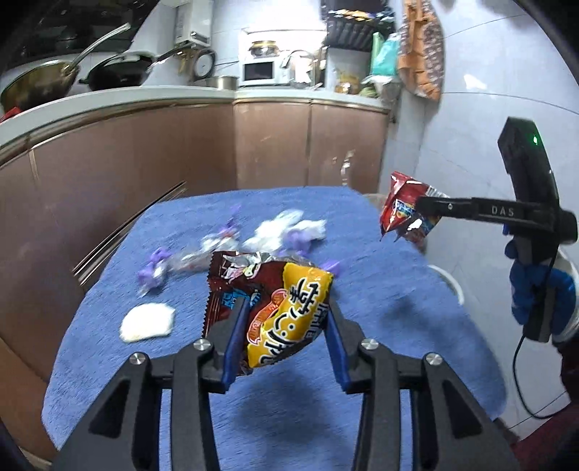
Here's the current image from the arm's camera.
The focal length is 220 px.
Tell me the distance between the point at <227, 78> and the point at <334, 215>. (Unit: centimetres) Answer: 126.3 centimetres
Check whether the point at <377, 81> lies at a greater depth than the point at <218, 186>. Answer: nope
Which sits further from the lens, the point at <131, 153> or the point at <256, 413>? Answer: the point at <131, 153>
Find the distance between the point at <256, 413> and the point at <139, 175>. (Unit: centimetres) Answer: 67.1 centimetres
Which is the more faraway one, the point at <227, 78> or the point at <139, 175>? Answer: the point at <227, 78>
